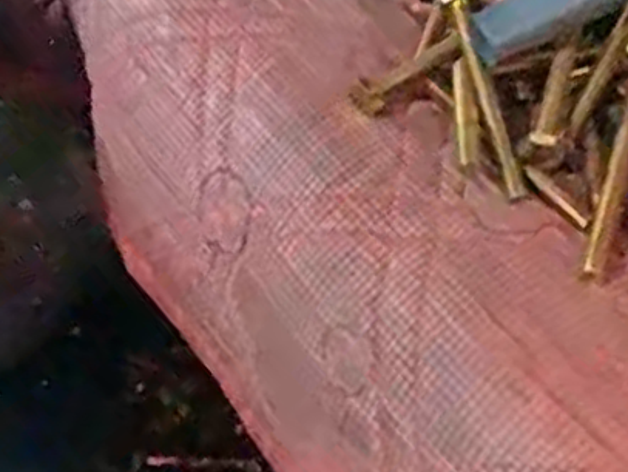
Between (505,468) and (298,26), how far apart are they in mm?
220

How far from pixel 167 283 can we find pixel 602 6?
23.9 centimetres

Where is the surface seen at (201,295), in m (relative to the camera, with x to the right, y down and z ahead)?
(-0.052, 0.027, 0.461)

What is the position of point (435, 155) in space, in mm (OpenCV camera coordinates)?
(51, -34, 418)

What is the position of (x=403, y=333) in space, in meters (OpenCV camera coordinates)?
(0.033, 0.036, 0.375)

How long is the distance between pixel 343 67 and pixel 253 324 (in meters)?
0.122

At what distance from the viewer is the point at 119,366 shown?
0.823 metres

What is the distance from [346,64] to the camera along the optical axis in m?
0.446

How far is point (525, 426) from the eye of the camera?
338 millimetres

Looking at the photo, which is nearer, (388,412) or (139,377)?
(388,412)

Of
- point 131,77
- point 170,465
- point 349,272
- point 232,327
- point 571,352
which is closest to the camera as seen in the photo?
point 571,352

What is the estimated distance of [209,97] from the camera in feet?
1.509

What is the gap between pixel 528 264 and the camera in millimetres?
379

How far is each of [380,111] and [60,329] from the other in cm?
47.1

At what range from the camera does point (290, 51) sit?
1.470 feet

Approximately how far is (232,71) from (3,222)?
1.231ft

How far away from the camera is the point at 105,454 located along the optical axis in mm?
830

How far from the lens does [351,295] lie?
389 millimetres

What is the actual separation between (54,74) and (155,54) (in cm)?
23.8

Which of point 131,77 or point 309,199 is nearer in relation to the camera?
point 309,199

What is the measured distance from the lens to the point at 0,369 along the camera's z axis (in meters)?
0.816

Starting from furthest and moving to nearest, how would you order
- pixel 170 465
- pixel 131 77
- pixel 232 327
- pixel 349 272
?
pixel 170 465
pixel 131 77
pixel 232 327
pixel 349 272
